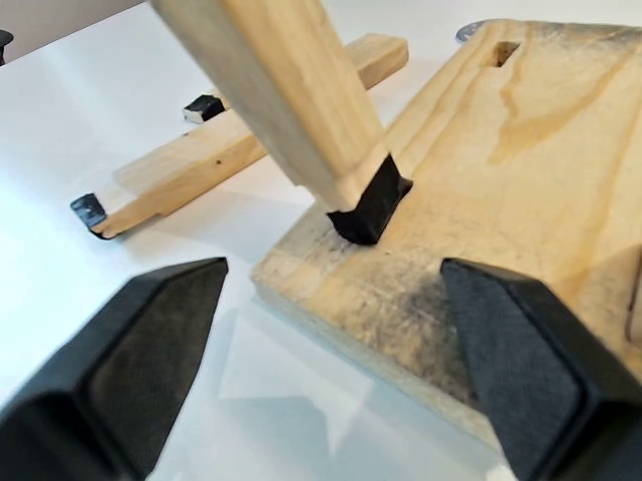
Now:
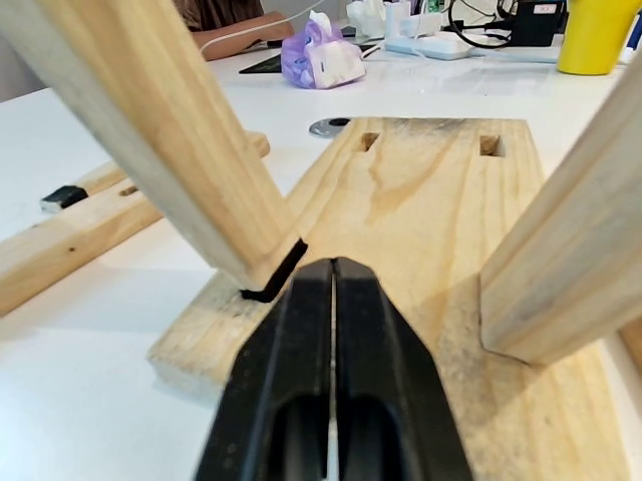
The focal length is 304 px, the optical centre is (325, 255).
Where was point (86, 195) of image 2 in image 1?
[223, 107]
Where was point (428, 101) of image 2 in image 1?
out of view
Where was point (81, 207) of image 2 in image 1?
[223, 120]
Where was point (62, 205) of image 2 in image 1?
[203, 116]
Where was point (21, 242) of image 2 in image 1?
[177, 150]
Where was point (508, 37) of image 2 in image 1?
out of view
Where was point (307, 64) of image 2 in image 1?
out of view
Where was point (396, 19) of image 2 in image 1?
out of view
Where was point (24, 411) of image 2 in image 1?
hidden
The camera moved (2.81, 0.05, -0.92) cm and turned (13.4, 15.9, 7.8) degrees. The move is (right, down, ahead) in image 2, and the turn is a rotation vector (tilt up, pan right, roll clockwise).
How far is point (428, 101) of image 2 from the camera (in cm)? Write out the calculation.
Same point in image 1: out of view, so can't triangulate
Depth ~ 35.7 cm
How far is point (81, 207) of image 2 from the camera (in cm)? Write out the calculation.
Same point in image 1: (223, 120)
Lens distortion: small
With the camera's turn undone = (223, 120) rotated by (-13.4, -15.9, -7.8) degrees = (114, 207)
Disparity in x = 114 - 81 = 33 px
Pixels from centre = 114 - 325 = -211 px
Depth = (focal length * move right - pixels from centre * move ahead) / disparity = (304 * 2.81 - (-211) * (-0.92)) / 33 = (854.24 - 194.12) / 33 = 660.12 / 33 = 20.0 cm
